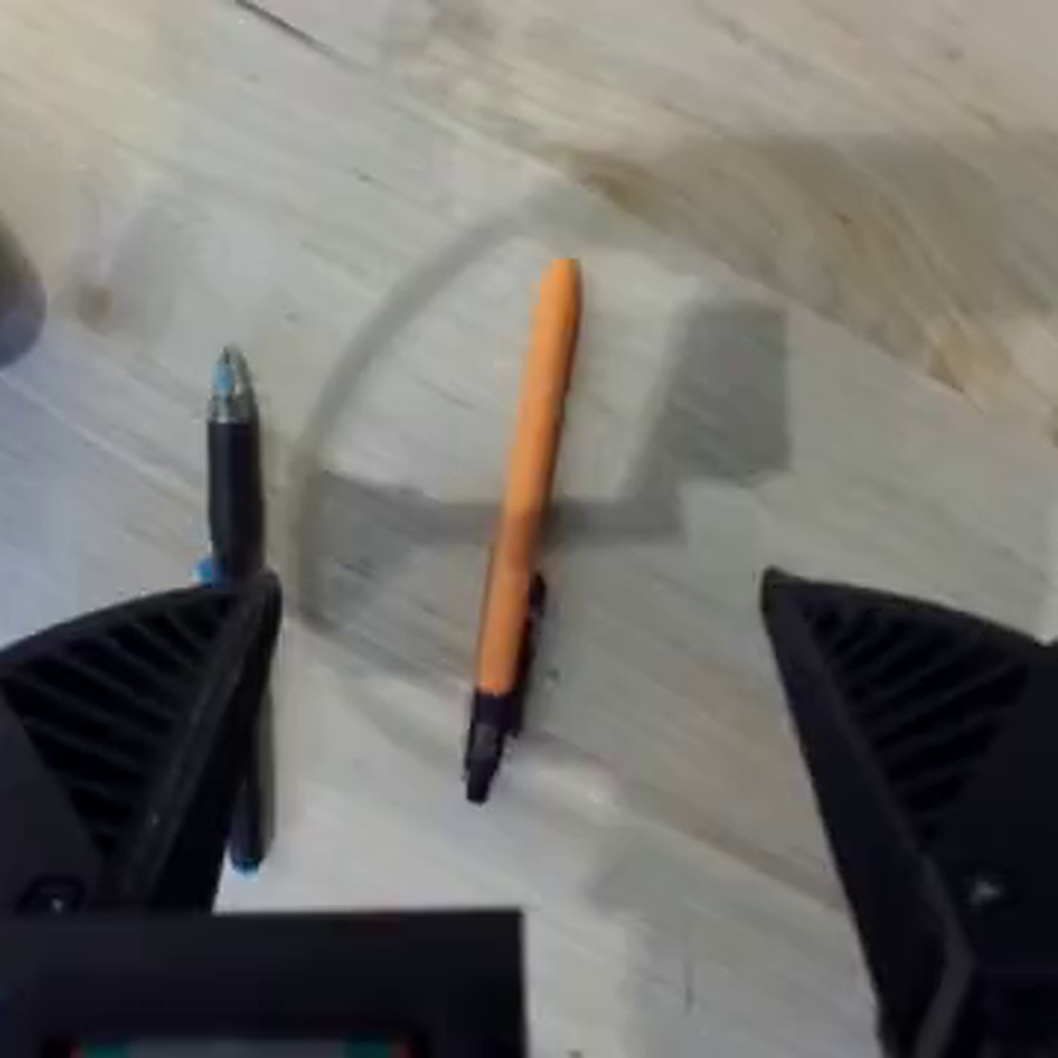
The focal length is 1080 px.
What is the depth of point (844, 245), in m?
0.258
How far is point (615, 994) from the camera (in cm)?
31.1
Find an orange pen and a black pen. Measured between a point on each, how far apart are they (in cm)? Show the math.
Orange pen: at (515, 589), depth ≈ 27.6 cm
Black pen: at (236, 471), depth ≈ 27.6 cm
Gap in the image plane ≈ 7.8 cm
Depth gap = 27.6 - 27.6 = 0.0 cm
Straight-line distance = √(gap in the image plane² + depth gap²) = √(7.8² + 0.0²) = 7.8 cm
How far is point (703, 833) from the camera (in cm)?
29.6
